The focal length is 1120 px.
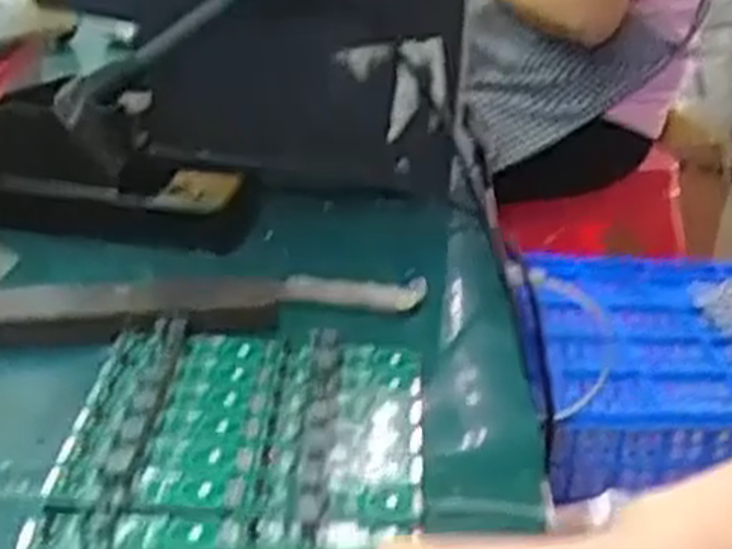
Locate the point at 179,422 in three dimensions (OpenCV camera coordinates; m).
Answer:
(-0.075, 0.060, 0.461)

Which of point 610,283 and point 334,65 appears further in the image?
point 610,283

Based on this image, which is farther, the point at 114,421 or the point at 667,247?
the point at 667,247

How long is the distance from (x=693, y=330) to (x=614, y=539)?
1081mm

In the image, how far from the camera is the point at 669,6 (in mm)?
1505

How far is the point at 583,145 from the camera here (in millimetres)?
1585

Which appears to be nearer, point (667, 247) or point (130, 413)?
point (130, 413)

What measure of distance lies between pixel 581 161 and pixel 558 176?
4.3 cm

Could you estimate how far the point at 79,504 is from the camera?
403 millimetres

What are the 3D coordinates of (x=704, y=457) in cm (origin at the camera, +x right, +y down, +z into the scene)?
(35.0, 18.9, 114.7)

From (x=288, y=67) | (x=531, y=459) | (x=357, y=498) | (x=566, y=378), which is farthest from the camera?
(x=566, y=378)

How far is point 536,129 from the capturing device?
1523 millimetres

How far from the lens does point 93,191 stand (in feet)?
2.014

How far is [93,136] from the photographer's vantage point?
611mm

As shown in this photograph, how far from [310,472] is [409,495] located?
0.126 ft

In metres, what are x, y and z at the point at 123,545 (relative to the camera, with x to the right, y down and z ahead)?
(-0.082, 0.092, 0.386)

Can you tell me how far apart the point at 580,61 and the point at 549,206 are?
0.702ft

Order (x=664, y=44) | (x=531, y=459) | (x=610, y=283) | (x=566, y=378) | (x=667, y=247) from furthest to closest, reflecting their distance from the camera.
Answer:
(x=667, y=247)
(x=664, y=44)
(x=610, y=283)
(x=566, y=378)
(x=531, y=459)

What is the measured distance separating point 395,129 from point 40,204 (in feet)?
0.698

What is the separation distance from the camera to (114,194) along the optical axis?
61.3 centimetres

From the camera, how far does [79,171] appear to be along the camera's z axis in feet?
2.011

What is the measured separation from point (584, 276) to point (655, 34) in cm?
40.1

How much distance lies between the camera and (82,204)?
2.012 feet
